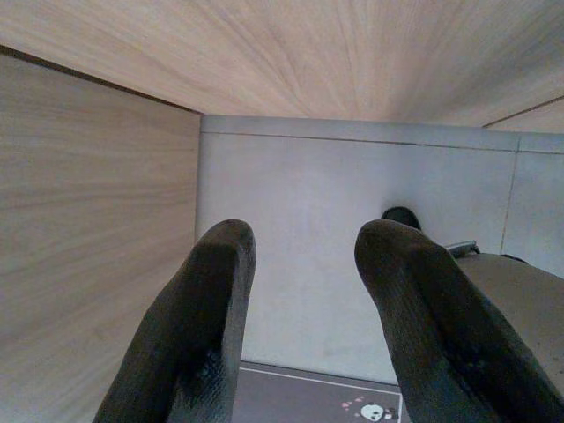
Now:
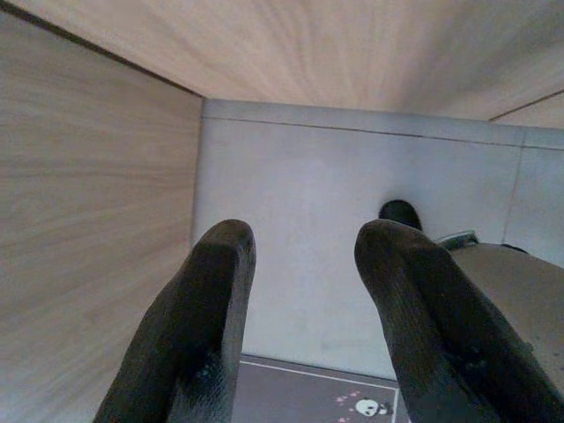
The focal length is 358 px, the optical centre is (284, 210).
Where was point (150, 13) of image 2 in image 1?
[138, 51]
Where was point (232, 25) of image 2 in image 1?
[216, 58]
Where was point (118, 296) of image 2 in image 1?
[124, 311]
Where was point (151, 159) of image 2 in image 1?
[151, 177]
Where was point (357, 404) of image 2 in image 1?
[362, 410]
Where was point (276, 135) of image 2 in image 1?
[273, 147]
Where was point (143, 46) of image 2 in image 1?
[136, 75]
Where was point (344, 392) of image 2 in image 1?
[349, 398]
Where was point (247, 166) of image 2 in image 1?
[246, 178]
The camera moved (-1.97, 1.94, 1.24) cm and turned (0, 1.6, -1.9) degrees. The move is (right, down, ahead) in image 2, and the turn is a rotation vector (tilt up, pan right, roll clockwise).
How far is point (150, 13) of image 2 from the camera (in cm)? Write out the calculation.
In image 1: (138, 51)
Lens distortion: small
Without the rotation = (138, 51) rotated by (0, -1.6, 1.9) degrees = (132, 44)
Disparity in y = 44 - 13 = 31 px
Pixels from centre = 44 - 210 = -166 px
Depth = (focal length × move down - pixels from centre × move ahead) / disparity = (358 × 1.94 - (-166) × 1.24) / 31 = (694.52 - (-205.84)) / 31 = 900.36 / 31 = 29.0 cm
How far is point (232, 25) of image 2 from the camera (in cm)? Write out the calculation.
In image 1: (216, 58)
Lens distortion: small
Without the rotation = (216, 58) rotated by (0, -1.6, 1.9) degrees = (211, 55)
Disparity in y = 55 - 25 = 30 px
Pixels from centre = 55 - 210 = -155 px
Depth = (focal length × move down - pixels from centre × move ahead) / disparity = (358 × 1.94 - (-155) × 1.24) / 30 = (694.52 - (-192.2)) / 30 = 886.72 / 30 = 29.6 cm
